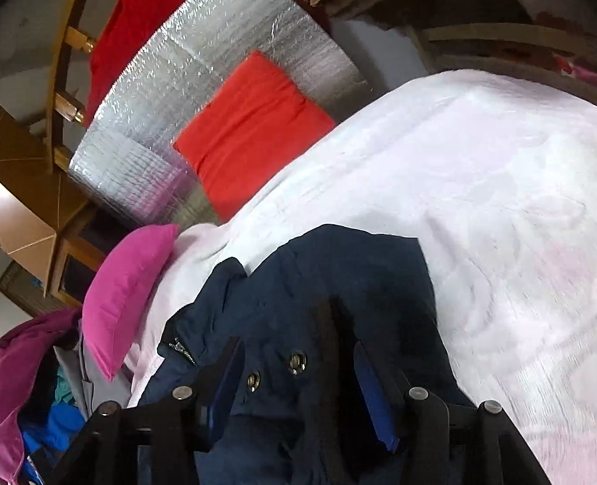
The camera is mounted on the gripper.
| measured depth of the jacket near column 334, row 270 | 196 millimetres |
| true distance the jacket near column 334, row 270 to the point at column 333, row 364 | 76 millimetres |
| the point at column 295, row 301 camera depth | 217 millimetres |
